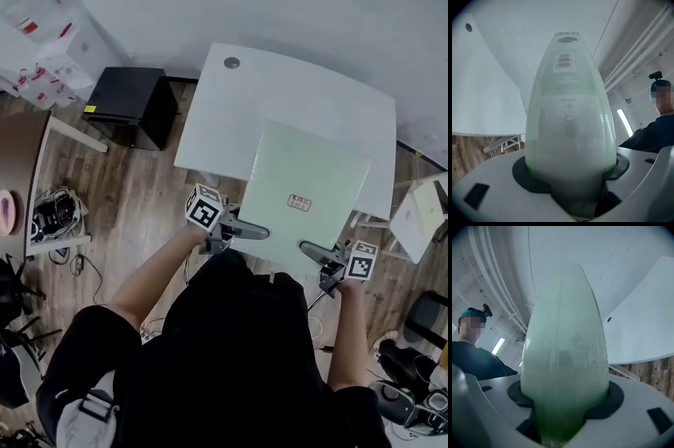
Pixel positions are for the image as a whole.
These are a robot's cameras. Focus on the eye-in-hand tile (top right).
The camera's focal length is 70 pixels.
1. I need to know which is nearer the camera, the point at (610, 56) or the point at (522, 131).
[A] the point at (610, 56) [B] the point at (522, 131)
B
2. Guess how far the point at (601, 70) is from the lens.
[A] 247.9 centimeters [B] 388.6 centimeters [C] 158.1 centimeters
C
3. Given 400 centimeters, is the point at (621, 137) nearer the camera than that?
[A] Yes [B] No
A
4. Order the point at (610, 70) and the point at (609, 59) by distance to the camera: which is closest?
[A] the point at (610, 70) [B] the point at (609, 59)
B
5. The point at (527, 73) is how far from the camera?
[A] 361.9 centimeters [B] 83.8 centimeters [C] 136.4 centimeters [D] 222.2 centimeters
B
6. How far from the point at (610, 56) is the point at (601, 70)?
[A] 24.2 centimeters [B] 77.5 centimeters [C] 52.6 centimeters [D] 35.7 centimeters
C
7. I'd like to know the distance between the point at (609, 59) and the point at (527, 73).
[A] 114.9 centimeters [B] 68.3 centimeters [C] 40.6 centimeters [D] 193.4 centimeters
D
